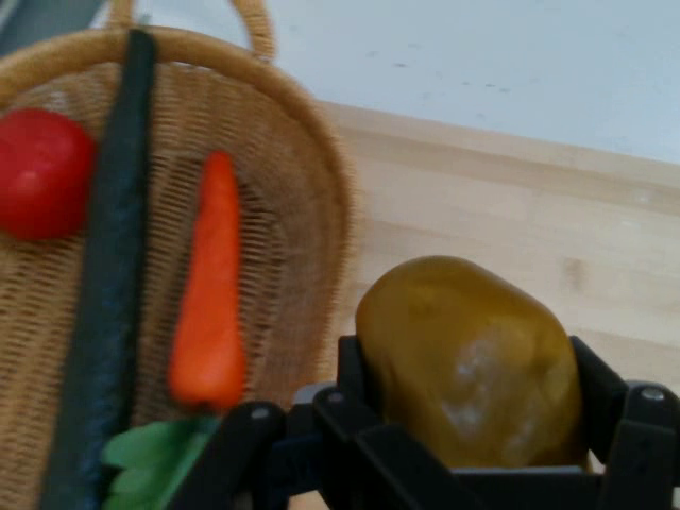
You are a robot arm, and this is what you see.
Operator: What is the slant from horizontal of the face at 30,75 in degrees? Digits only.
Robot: 73
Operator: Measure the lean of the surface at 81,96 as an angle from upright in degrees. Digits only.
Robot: 46
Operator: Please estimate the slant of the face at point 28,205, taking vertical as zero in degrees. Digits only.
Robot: 23
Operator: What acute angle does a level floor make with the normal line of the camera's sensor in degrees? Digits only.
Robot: 63
